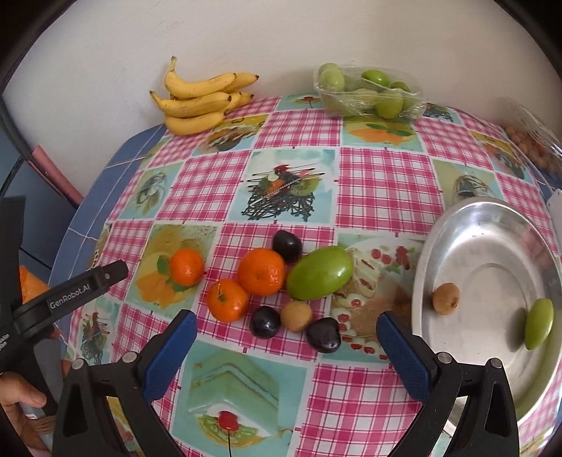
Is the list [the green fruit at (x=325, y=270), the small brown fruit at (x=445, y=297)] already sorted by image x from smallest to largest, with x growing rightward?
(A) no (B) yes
B

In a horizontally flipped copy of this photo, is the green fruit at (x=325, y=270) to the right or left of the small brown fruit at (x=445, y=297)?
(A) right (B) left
A

